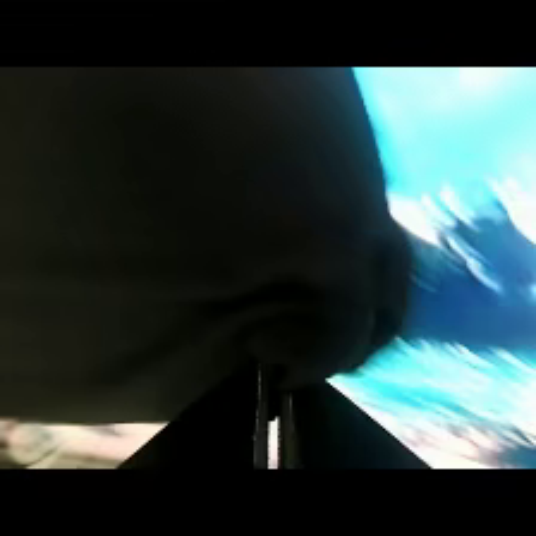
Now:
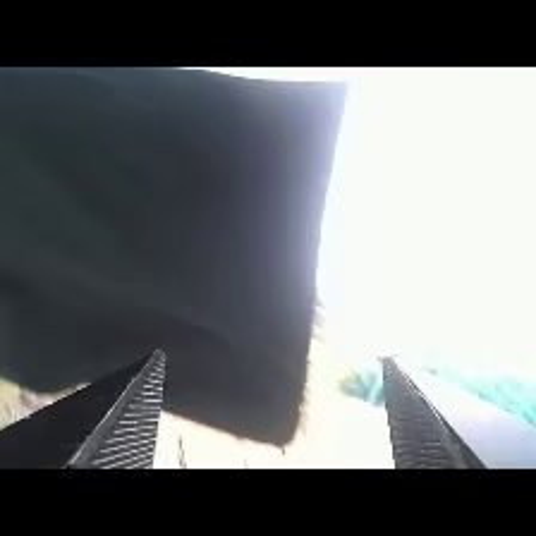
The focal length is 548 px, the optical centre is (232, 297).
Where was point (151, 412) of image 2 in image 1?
on the gripper
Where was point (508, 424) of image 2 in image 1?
on the gripper
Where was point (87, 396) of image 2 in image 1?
on the gripper
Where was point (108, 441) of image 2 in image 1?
on the gripper
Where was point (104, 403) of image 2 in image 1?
on the gripper
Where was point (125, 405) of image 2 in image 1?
on the gripper
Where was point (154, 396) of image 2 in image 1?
on the gripper
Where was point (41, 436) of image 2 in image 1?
on the gripper
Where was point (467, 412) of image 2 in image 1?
on the gripper
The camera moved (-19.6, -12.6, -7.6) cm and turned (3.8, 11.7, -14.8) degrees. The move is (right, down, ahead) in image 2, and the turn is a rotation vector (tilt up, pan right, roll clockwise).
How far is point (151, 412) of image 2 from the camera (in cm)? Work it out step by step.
Same point in image 1: it moves with the camera, so can't triangulate
Depth by eye ≈ 15.6 cm
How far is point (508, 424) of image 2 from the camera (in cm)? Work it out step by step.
Same point in image 1: it moves with the camera, so can't triangulate
Depth by eye ≈ 11.2 cm
